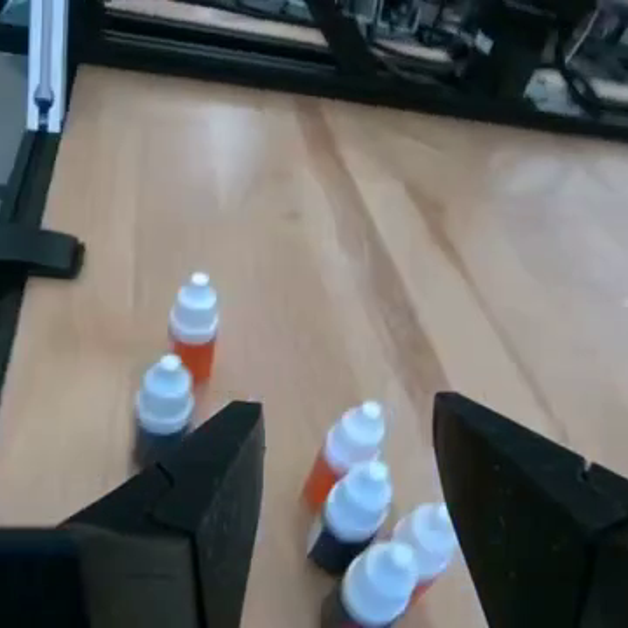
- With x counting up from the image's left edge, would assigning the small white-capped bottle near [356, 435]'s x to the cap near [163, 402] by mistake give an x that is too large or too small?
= too large
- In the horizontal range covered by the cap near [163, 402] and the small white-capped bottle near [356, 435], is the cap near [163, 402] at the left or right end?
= left
